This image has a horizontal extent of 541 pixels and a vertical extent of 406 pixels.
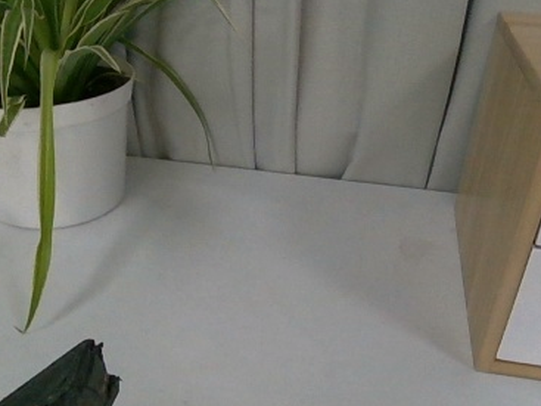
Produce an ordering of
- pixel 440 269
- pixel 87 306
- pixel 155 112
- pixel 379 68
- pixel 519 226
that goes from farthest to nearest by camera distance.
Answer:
pixel 155 112
pixel 379 68
pixel 440 269
pixel 87 306
pixel 519 226

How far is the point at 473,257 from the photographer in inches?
19.70

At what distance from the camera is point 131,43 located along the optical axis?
2.130ft

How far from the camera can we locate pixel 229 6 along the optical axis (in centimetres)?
61.6

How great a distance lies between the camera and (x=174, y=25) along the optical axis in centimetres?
64.4

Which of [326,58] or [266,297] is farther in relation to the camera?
[326,58]

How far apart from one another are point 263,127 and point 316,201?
0.356ft

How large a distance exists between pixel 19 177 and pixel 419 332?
1.253 ft

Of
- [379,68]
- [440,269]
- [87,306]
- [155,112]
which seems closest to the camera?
[87,306]

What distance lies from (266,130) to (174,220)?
159 millimetres

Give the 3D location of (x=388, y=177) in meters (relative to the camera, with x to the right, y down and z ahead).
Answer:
(0.139, -0.029, 0.696)

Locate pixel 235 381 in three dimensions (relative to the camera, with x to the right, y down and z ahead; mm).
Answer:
(-26, 131, 423)

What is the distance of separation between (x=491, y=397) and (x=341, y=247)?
218 mm

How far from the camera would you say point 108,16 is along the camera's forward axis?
528mm

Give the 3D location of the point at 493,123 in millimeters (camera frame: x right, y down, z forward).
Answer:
(194, -69, 512)

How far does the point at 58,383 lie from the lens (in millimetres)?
82

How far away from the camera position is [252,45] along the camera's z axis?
2.087 feet

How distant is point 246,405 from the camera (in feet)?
1.324

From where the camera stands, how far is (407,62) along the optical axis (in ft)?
1.993

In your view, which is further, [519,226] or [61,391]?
[519,226]

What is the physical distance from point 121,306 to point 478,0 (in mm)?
431

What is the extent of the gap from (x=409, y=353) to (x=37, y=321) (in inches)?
11.77

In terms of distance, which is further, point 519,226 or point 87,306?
point 87,306
